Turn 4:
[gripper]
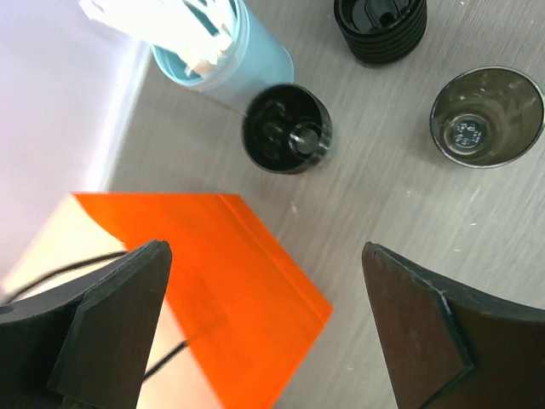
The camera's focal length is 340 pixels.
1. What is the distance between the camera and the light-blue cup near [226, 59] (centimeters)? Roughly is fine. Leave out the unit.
32
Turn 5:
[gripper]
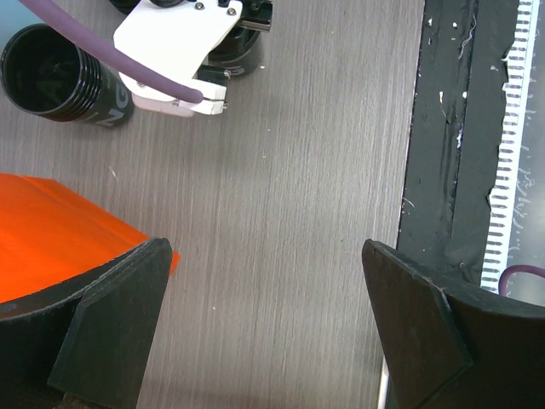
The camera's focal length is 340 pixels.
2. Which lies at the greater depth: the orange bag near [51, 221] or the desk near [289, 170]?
desk
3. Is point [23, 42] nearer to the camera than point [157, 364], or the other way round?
point [23, 42]
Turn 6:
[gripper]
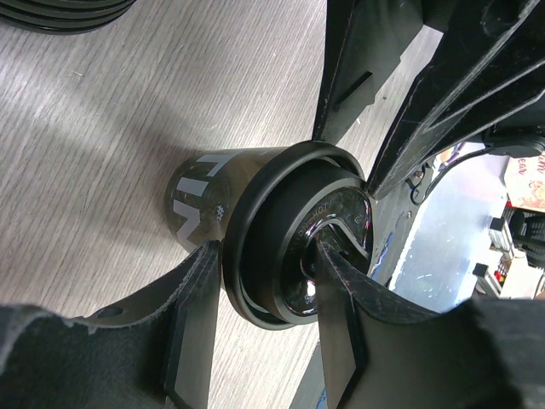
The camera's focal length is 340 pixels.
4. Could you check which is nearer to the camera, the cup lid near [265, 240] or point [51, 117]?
cup lid near [265, 240]
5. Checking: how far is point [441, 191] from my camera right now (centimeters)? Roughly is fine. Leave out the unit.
51
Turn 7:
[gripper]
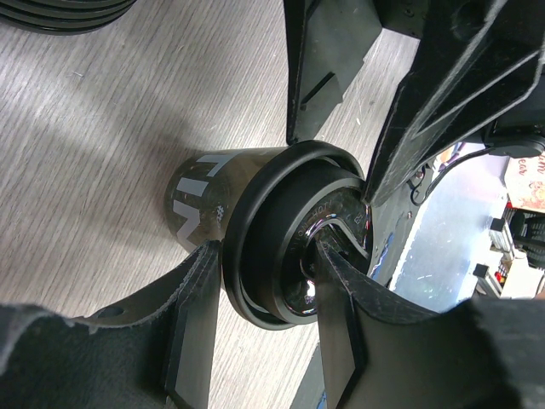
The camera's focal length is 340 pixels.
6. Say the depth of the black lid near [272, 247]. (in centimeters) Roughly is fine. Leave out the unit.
12
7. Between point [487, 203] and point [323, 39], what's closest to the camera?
point [323, 39]
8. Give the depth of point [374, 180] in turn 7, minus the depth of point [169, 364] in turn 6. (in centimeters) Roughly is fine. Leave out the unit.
7
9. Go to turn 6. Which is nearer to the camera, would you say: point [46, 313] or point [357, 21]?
point [46, 313]
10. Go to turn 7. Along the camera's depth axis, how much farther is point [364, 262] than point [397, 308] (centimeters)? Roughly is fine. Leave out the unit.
9
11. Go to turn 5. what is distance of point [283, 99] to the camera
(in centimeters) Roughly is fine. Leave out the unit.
42
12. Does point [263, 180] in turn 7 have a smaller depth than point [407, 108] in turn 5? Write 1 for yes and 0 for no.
1
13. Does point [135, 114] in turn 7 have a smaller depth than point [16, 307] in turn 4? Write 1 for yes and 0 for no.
0
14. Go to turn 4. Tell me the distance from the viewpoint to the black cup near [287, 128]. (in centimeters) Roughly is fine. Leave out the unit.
40
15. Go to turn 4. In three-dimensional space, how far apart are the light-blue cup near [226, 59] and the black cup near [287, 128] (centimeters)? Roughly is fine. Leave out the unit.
11
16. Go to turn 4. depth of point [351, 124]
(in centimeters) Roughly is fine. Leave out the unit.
43
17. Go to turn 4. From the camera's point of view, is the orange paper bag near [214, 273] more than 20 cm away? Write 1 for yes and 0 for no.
1
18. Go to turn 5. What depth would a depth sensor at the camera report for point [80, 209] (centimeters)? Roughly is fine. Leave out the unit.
40
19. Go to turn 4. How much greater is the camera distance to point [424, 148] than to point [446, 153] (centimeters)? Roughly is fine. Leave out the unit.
8
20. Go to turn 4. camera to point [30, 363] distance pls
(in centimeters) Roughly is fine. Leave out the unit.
6
